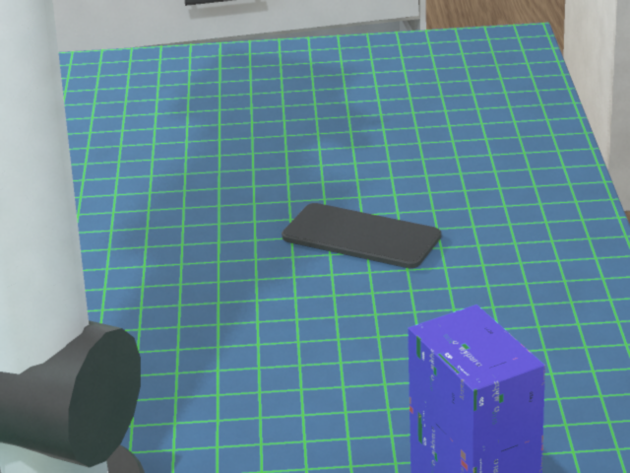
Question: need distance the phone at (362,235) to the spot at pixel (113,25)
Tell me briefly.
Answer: Looks like 0.98 m.

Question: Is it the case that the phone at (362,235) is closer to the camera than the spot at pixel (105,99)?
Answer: Yes

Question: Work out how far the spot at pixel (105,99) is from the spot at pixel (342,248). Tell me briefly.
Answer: Looks like 0.46 m.

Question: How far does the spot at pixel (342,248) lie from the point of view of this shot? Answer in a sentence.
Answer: It's 1.69 m away.

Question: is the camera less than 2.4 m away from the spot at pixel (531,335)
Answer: Yes

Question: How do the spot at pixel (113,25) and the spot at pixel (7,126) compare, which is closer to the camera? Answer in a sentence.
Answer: The nearer one is the spot at pixel (7,126).

